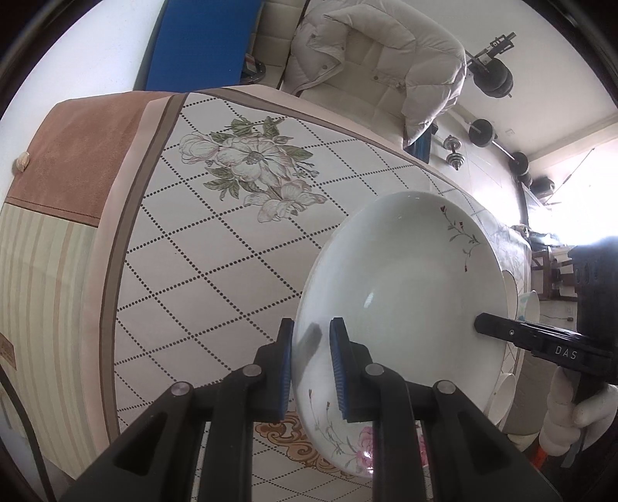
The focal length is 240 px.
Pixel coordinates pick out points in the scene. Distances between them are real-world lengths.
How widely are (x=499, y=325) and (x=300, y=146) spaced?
305mm

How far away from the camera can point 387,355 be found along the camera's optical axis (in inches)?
6.14

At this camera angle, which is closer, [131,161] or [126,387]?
[126,387]

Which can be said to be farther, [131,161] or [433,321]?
[131,161]

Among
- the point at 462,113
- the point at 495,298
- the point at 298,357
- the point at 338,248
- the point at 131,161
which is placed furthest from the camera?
the point at 462,113

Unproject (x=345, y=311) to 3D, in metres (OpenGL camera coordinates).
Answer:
(0.021, -0.030, -0.141)

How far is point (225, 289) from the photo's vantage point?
0.242 m

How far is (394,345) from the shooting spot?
0.158 metres

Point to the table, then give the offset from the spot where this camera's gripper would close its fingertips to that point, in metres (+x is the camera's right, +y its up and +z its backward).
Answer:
[216, 247], offset (-0.102, 0.051, -0.114)

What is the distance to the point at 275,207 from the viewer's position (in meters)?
0.268

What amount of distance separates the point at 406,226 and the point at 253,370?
129 mm

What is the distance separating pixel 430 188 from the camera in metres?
0.345

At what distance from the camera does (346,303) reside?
14.1 cm

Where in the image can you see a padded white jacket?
(432, 64)

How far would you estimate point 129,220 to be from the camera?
0.216 m

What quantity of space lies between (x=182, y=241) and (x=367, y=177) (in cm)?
25.2

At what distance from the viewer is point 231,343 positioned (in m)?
0.236

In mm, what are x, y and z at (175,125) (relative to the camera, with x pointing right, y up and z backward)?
(-180, 183, -239)

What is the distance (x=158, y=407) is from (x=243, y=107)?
343 mm
